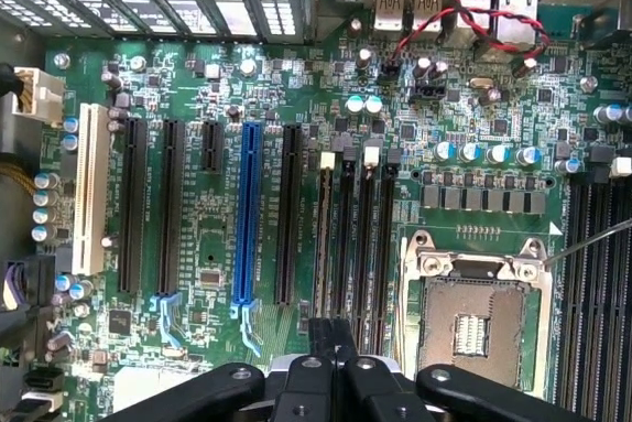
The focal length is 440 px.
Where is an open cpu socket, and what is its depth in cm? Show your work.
Location: (478, 324)
Opposite edges: (420, 309), (550, 318)
Size in the image = √((550 - 420)² + (318 - 309)²) = 130 px
True size ≈ 6.5 cm
Depth = focal length × true size / size in the image = 440 × 6.5 / 130 = 22.0 cm
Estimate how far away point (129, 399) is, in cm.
22.4
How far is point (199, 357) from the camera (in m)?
0.228
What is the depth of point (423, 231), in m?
0.218
